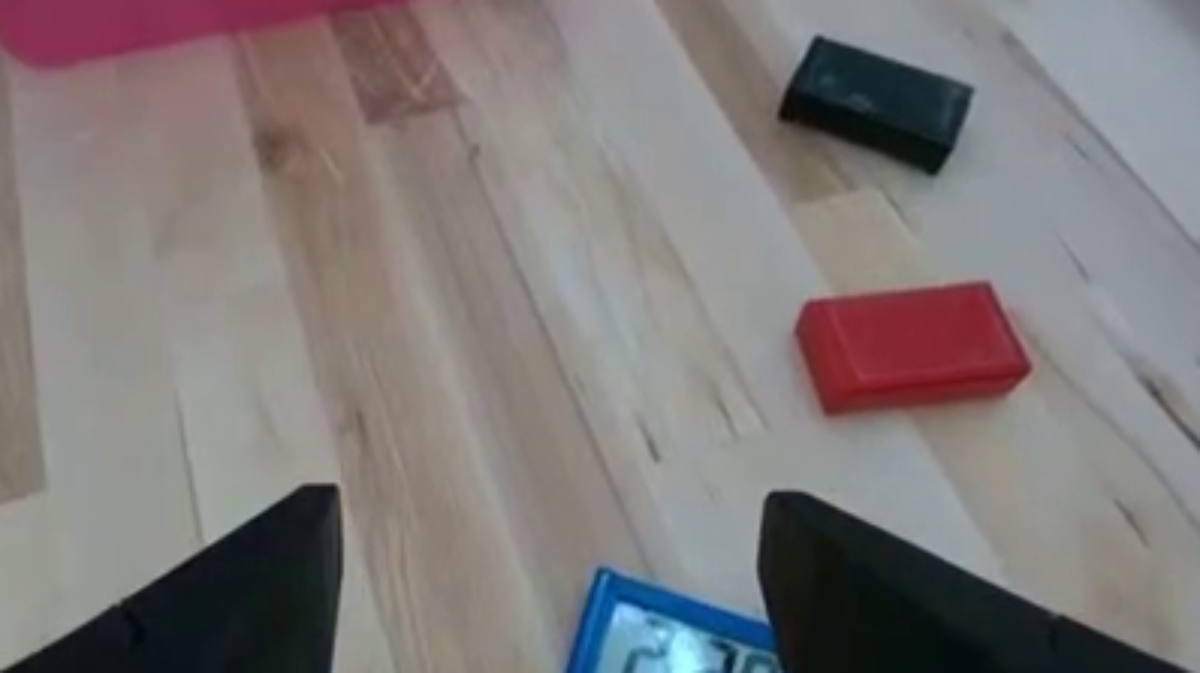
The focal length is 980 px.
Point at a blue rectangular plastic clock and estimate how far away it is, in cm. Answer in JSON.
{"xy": [673, 662], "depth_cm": 25.4}
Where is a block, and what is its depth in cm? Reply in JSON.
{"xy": [915, 345], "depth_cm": 30.0}
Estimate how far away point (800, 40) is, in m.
0.393
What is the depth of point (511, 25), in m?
0.400
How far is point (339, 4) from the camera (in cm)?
40.2
